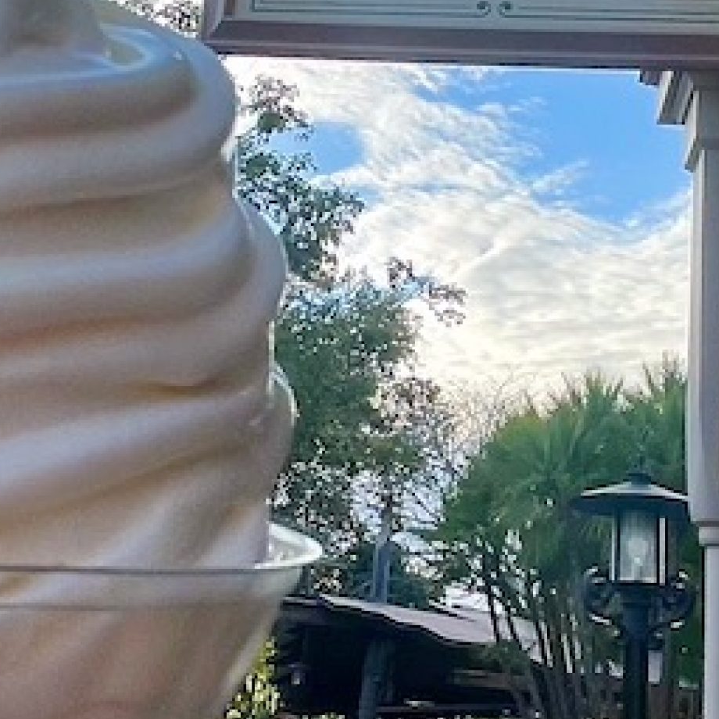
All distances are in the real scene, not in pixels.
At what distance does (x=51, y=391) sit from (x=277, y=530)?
0.74 ft

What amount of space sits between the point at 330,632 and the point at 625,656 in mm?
9317

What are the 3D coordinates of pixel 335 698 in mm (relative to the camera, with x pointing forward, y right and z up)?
(18184, -299, -4181)

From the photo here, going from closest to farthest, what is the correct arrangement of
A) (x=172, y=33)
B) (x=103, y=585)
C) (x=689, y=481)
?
(x=103, y=585), (x=172, y=33), (x=689, y=481)

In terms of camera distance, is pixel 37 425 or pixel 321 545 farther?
pixel 321 545

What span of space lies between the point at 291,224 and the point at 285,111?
1354mm

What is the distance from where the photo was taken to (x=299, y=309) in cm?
1568

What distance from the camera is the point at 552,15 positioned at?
278 centimetres

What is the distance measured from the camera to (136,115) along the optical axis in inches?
30.2

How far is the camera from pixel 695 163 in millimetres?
5458

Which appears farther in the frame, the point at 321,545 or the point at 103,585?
the point at 321,545

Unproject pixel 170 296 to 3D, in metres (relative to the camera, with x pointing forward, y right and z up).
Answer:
(0.71, -0.09, 0.03)

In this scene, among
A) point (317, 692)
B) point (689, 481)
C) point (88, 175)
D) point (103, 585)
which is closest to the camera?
point (103, 585)

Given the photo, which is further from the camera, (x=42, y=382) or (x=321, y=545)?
(x=321, y=545)

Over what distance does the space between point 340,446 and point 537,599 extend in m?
3.67

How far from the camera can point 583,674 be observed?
55.5ft

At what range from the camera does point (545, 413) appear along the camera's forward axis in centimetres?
1831

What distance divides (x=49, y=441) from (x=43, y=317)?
0.20 ft

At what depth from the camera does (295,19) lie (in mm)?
2764

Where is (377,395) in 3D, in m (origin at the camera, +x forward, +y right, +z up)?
(16.78, 0.20, -0.40)

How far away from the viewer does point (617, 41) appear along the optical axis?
275cm

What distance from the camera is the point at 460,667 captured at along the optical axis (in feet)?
62.7

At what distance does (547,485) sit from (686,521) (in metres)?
10.8
